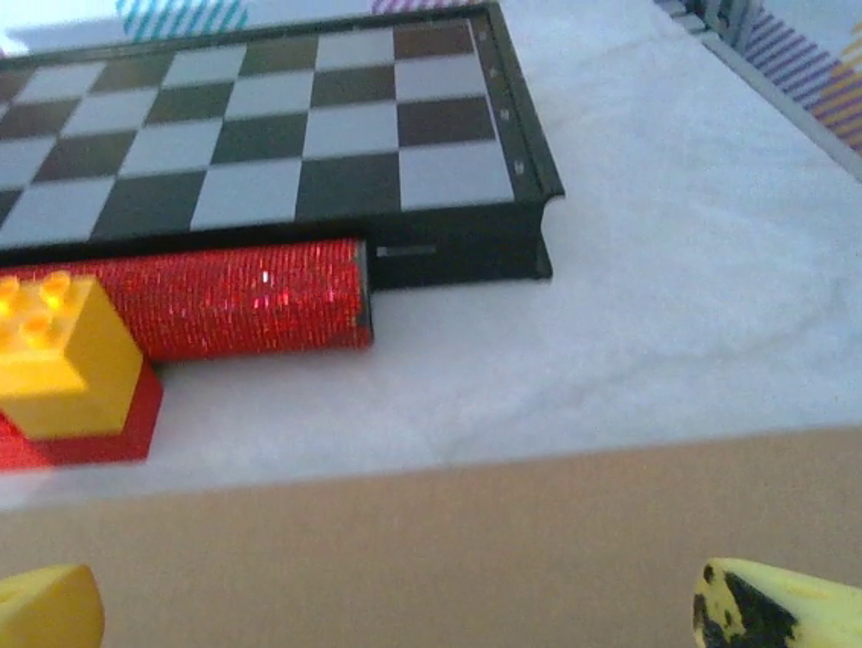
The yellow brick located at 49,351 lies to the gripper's left.
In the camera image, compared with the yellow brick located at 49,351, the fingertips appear lower.
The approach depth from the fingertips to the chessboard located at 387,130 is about 20.5 cm.
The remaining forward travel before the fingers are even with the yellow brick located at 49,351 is 8.2 cm.
